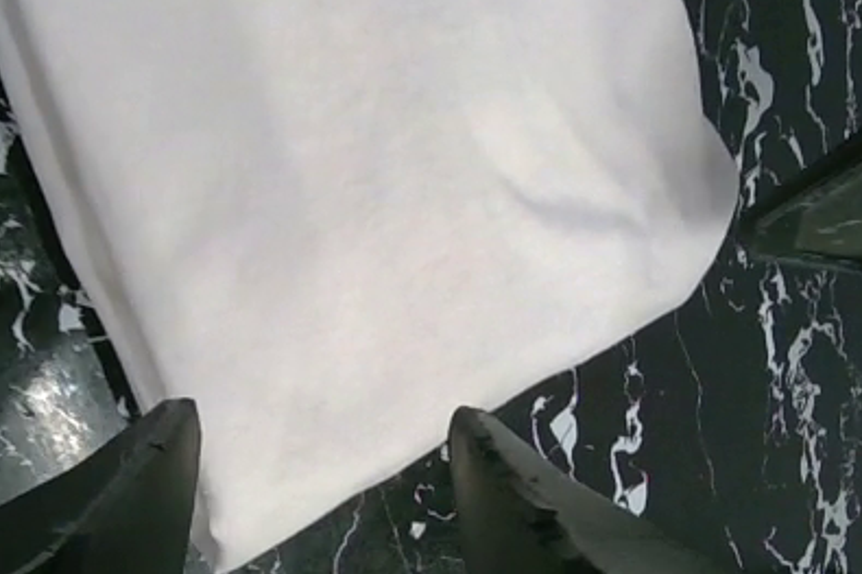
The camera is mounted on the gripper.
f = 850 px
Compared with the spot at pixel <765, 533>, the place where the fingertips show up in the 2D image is higher.
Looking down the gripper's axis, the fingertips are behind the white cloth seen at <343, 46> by 4.8 inches.
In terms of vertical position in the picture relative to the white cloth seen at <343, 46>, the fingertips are further down.
